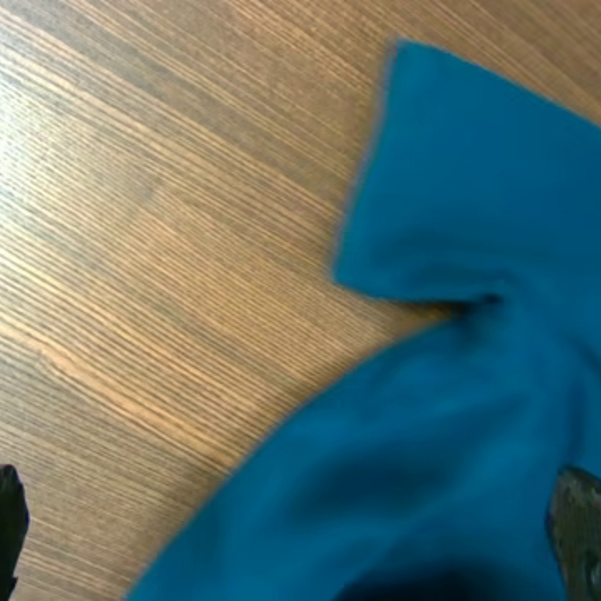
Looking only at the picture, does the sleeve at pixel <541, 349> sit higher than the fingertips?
yes
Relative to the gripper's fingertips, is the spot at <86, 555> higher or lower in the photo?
lower
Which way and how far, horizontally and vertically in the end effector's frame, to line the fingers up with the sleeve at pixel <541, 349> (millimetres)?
right by 136 millimetres, down by 80 millimetres
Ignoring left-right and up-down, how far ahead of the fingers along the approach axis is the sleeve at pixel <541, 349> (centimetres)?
18.1 centimetres
